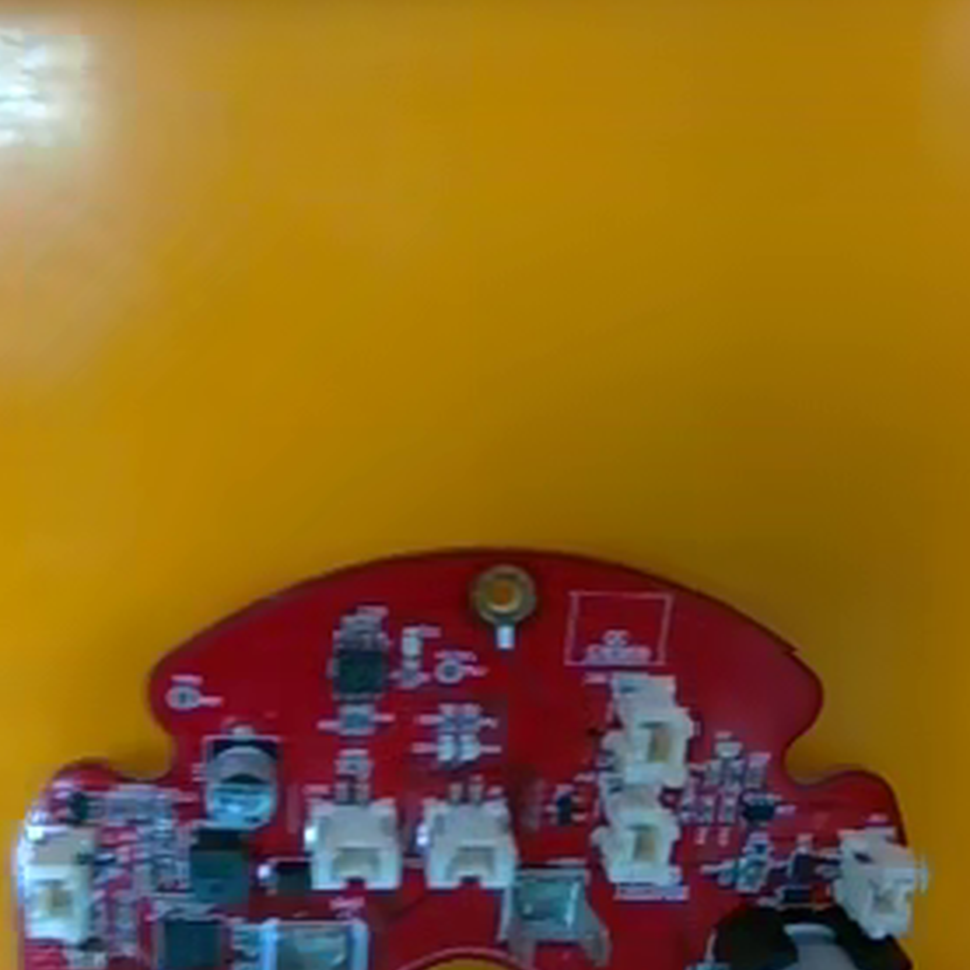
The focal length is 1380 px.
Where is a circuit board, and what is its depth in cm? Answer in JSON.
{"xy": [590, 786], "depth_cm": 13.6}
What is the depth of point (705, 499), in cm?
14.3
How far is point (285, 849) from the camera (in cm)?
13.5
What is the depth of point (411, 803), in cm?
13.4
